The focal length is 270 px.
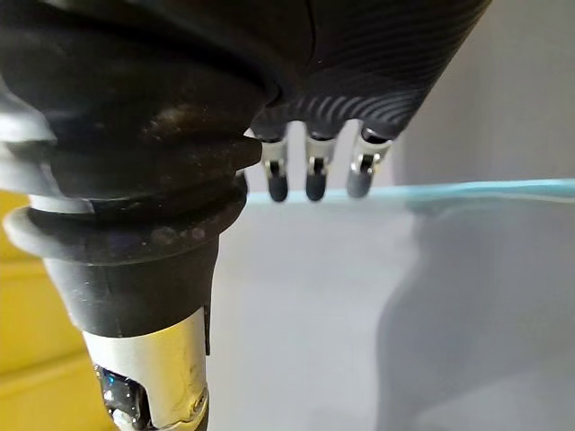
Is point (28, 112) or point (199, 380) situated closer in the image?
point (28, 112)

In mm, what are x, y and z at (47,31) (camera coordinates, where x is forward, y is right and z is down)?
(38, -33, -28)

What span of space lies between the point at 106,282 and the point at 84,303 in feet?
0.03

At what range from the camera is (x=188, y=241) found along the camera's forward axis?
64 mm

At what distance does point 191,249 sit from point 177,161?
0.074 ft

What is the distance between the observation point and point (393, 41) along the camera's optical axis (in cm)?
6.6

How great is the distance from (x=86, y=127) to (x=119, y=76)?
10 millimetres

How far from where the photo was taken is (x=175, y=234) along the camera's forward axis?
0.06 m

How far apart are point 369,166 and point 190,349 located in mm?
133

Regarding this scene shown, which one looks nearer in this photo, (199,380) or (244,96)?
(244,96)

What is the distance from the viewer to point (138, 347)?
79 millimetres

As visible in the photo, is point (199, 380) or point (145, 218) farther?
point (199, 380)

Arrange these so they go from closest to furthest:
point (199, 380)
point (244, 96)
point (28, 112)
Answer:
1. point (28, 112)
2. point (244, 96)
3. point (199, 380)

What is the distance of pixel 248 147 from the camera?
70 millimetres

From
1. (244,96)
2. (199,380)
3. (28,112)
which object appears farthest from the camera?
(199,380)

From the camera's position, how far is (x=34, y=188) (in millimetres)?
49

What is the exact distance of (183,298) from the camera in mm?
77

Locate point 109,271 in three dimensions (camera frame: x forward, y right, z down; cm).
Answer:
(6.4, -4.1, 1.1)

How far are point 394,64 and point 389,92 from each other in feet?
0.04

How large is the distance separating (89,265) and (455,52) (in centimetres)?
10.5

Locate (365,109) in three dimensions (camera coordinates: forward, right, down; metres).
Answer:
(0.098, 0.030, -0.042)

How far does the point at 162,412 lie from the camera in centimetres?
9.2

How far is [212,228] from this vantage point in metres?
0.07
